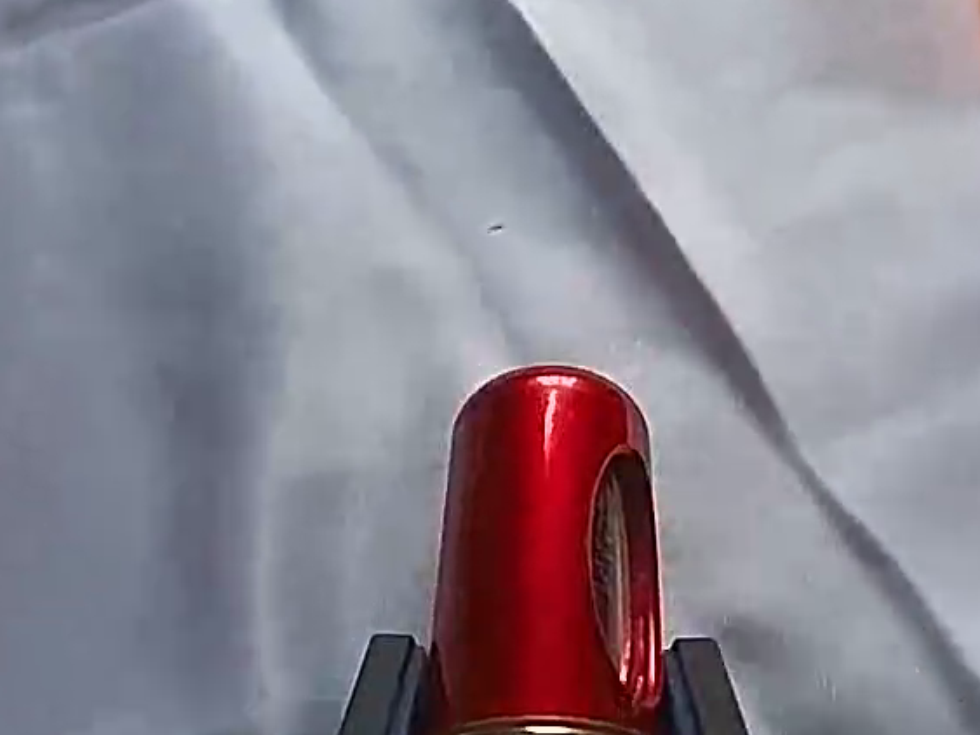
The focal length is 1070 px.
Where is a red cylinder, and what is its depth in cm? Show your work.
Position in the image: (545, 664)
Edge pixels: (427, 671), (662, 671)
Size in pixels = 662 − 427 = 235 px
Actual size ≈ 2.5 cm
Distance = focal length × actual size / size in pixels = 1070 × 2.5 / 235 = 11.4 cm
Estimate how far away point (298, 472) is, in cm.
14.1
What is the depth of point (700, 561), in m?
0.140
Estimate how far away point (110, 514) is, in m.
0.133
